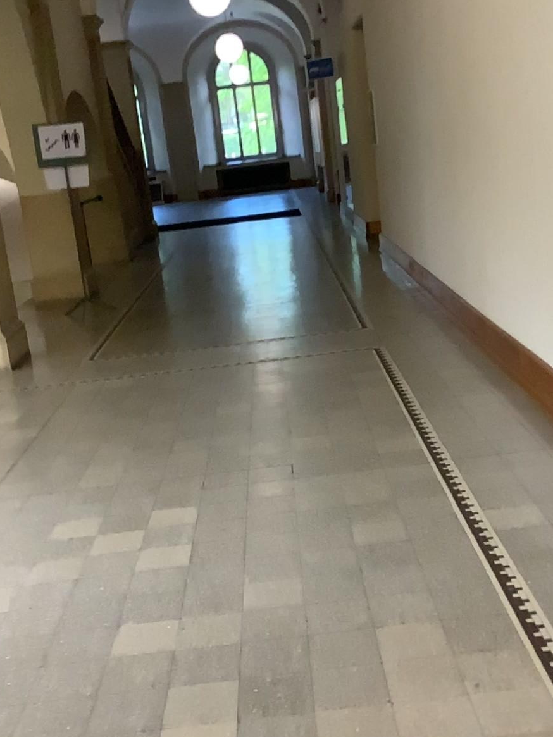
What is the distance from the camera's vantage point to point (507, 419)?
190 inches

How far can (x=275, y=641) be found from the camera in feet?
9.86

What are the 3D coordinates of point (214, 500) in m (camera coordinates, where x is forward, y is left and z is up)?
(4.23, 0.26, -0.55)

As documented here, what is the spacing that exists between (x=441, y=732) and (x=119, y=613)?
124 cm

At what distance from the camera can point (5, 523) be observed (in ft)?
13.7

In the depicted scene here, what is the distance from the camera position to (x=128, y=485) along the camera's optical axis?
4.49m

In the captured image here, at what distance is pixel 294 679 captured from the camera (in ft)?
9.14

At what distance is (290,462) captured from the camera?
15.1 ft

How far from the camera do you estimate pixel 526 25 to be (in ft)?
14.6

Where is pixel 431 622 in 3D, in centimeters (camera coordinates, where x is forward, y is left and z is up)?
(301, -46, -76)

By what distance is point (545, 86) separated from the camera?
4275 mm

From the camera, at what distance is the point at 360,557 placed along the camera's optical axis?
3.53 meters

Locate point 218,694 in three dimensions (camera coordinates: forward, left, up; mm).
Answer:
(2757, 157, -886)
